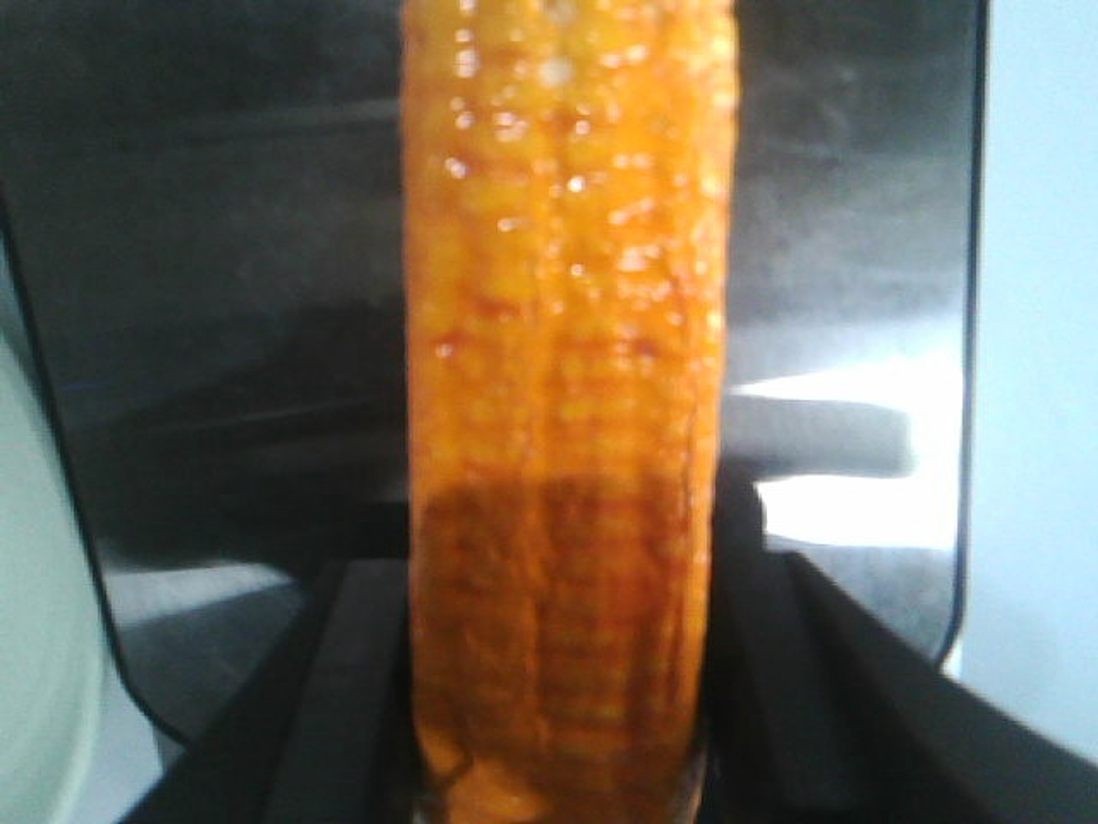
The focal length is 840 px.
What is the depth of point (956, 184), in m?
0.119
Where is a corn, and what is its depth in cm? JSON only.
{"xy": [570, 133], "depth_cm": 8.8}
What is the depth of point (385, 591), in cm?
10.4
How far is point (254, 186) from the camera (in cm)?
12.0
